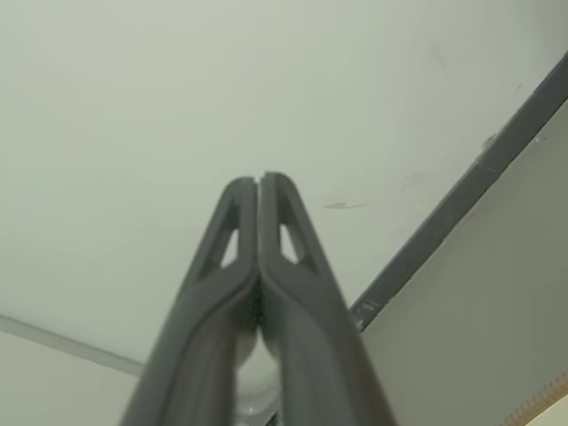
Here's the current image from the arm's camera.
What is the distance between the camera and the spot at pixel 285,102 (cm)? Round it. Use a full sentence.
The spot at pixel 285,102 lies at roughly 80 cm from the camera.
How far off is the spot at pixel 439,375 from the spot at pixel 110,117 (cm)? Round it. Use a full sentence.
From the spot at pixel 110,117 to the spot at pixel 439,375 it is 60 cm.
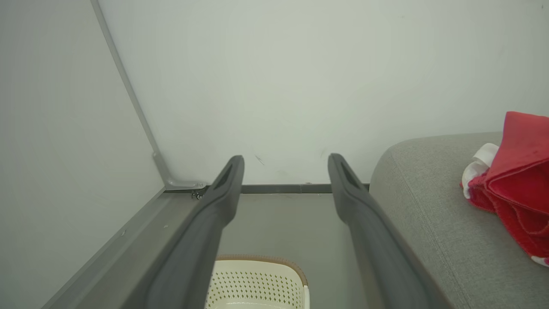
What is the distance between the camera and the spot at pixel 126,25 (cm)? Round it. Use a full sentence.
The spot at pixel 126,25 lies at roughly 77 cm from the camera.
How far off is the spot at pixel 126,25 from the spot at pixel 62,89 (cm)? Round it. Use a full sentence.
From the spot at pixel 62,89 to the spot at pixel 126,25 it is 32 cm.
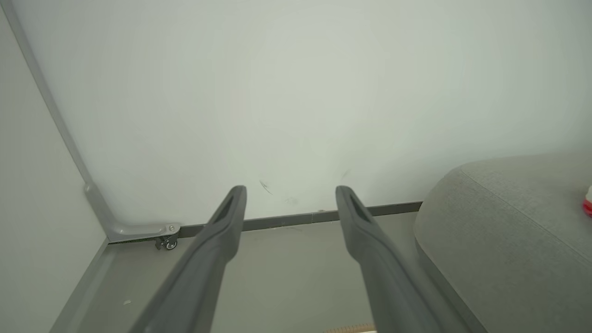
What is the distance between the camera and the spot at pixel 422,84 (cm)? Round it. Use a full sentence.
The spot at pixel 422,84 lies at roughly 65 cm from the camera.
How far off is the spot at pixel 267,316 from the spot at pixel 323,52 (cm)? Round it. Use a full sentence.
From the spot at pixel 323,52 to the spot at pixel 267,316 it is 68 cm.
